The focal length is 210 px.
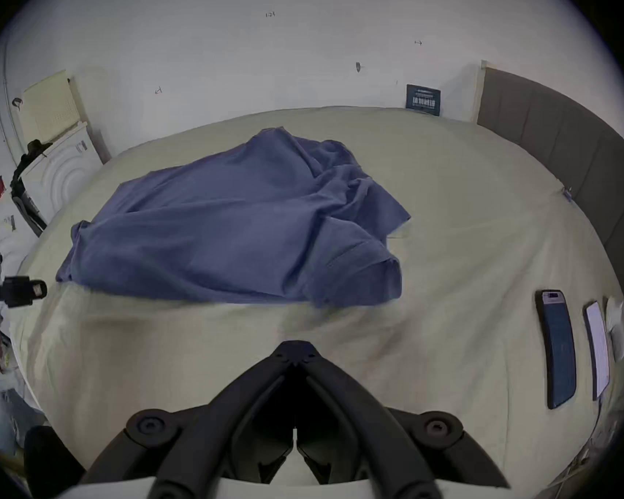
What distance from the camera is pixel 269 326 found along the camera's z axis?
0.550 feet

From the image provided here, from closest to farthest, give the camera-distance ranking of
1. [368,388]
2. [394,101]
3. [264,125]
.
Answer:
[368,388], [264,125], [394,101]

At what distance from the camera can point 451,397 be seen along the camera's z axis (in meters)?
0.115

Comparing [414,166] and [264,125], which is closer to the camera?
[414,166]

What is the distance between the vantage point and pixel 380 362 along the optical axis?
0.143 metres

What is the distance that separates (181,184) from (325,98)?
0.761 metres

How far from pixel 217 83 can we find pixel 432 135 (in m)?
0.914

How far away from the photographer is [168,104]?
2.376 ft

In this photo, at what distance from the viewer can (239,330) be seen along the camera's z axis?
0.542ft

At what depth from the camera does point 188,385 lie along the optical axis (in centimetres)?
13.2

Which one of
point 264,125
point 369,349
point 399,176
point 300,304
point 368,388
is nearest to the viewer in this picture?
point 368,388

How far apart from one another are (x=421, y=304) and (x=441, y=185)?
0.221 metres

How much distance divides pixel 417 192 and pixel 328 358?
10.06 inches

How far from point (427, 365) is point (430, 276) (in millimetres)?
88

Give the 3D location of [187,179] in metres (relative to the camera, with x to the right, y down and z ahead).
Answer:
(-0.234, -0.134, 0.334)

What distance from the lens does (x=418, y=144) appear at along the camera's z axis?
1.331ft

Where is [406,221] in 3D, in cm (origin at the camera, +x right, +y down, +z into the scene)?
(11.5, -3.4, 23.6)

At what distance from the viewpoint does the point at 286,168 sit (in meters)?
0.290

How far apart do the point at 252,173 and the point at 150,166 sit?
46.6 cm

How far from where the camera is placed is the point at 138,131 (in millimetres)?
802

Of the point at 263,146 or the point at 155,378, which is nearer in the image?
the point at 155,378

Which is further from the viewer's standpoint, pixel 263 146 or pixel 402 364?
pixel 263 146

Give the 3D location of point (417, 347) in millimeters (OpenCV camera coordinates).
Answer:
(89, 81, 147)
